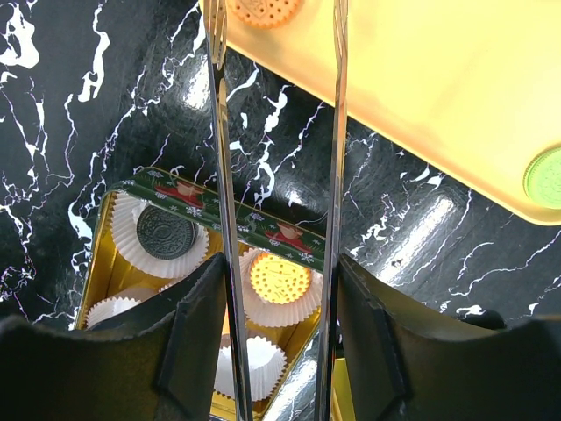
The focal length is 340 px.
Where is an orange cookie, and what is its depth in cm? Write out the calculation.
Location: (279, 281)
Edge pixels: (250, 270), (304, 291)
Apparent size = sqrt((304 - 250)^2 + (291 - 270)^2) = 58 px
Physical size: about 4.6 cm
Depth = focal length * physical size / apparent size = 340 * 4.6 / 58 = 27.0 cm
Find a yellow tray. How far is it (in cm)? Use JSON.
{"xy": [454, 79], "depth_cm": 22.3}
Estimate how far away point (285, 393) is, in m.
0.34
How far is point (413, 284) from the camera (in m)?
0.29
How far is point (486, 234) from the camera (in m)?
0.27
